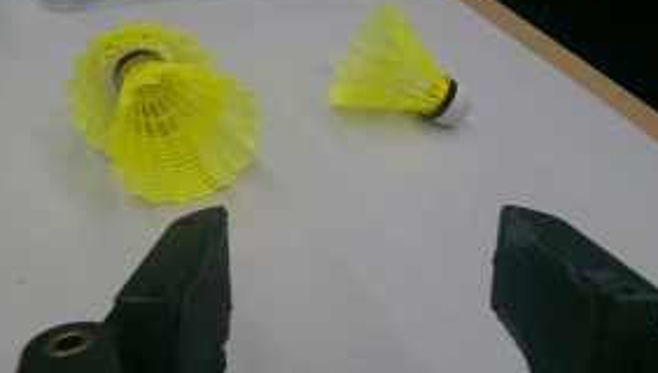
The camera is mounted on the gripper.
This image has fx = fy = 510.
- Estimate the camera's range to pixel (446, 145). (in cm) Tell me briefly.
- Roughly 30.8 cm.
- Could you estimate how far pixel (115, 85) is from the camera, in cm? Tell me briefly.
- Close to 22.5 cm.
- Depth estimate for pixel (339, 19), please. (in cm) Tell me briefly.
- Depth: 38.4 cm.
- depth from camera for pixel (57, 201)
(in cm) Answer in a sentence.
- I'd say 20.6 cm.
- Please compare pixel (565, 103) and pixel (479, 243) and say which is nearer to the camera. Tell me briefly.
- Closer: pixel (479, 243)
- I need the actual distance from pixel (115, 85) to pixel (479, 243), not the on-screen one. (in cm) Tell me briefly.
- Best guess: 18.8 cm.
